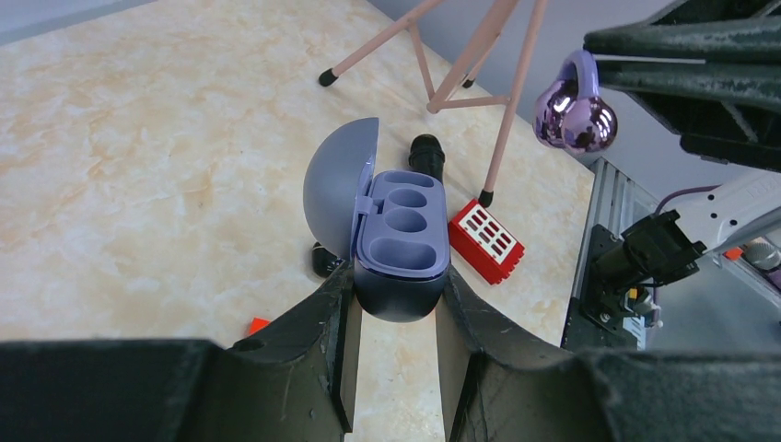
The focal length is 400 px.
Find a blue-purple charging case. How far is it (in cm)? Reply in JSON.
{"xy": [375, 218], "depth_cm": 12.2}
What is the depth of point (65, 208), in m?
0.352
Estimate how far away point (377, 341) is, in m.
0.411
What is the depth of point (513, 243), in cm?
52.6
